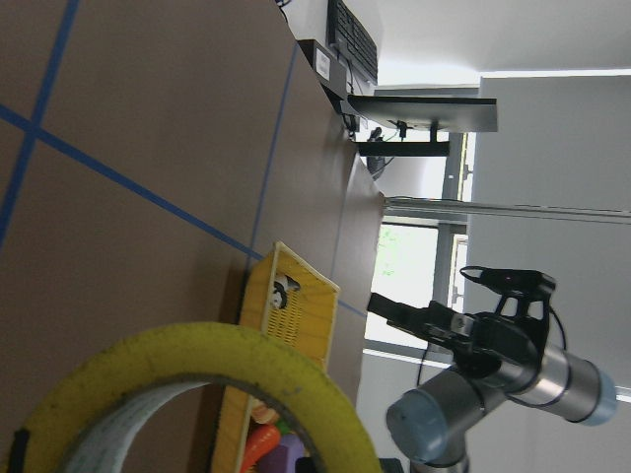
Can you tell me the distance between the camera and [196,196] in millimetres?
655

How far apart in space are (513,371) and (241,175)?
503mm

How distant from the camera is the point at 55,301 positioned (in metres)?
0.45

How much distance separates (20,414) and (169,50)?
42.9 centimetres

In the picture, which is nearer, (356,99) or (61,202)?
(61,202)

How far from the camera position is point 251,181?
0.80m

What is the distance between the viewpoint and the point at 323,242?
123.2 cm

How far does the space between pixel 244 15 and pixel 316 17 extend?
0.59 m

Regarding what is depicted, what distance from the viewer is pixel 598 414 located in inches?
21.51

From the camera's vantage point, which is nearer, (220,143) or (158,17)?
(158,17)

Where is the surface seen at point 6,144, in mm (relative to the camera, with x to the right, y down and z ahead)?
(-260, -79, 384)

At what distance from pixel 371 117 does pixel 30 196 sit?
933 millimetres

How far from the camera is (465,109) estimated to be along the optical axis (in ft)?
3.39

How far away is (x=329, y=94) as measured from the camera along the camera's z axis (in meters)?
1.10

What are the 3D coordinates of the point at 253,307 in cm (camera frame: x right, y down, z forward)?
(-10.1, 11.4, 75.2)

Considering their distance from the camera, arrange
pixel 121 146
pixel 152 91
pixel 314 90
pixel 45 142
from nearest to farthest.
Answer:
pixel 45 142 → pixel 121 146 → pixel 152 91 → pixel 314 90

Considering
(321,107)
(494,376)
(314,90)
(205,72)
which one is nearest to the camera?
(494,376)

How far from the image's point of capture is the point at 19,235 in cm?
40.6

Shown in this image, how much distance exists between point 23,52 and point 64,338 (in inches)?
10.77

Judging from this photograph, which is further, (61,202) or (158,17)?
(158,17)

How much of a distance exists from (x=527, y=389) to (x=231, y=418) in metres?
0.42

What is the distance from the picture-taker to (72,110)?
442 millimetres

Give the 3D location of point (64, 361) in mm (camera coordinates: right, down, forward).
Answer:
(-260, 127, 473)
